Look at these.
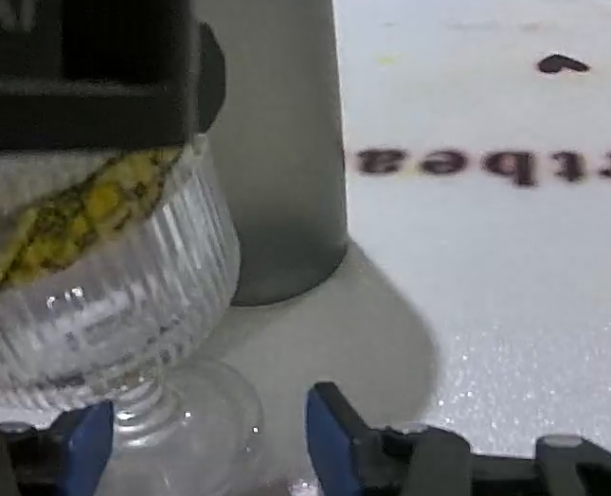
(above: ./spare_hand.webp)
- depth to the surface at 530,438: 7 inches
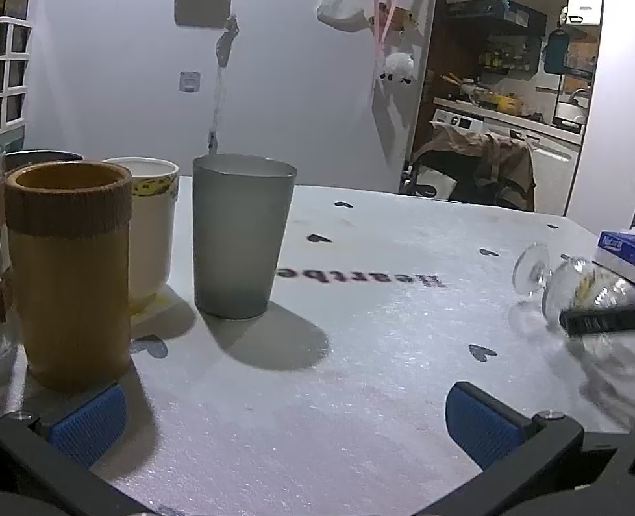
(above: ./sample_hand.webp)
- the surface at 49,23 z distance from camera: 42 inches
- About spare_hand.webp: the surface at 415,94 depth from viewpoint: 13 inches
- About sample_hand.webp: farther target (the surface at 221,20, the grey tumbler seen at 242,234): The surface at 221,20
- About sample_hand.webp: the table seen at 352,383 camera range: 12 inches
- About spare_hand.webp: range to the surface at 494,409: 7 inches
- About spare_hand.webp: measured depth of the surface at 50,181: 4 inches
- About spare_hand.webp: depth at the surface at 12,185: 4 inches
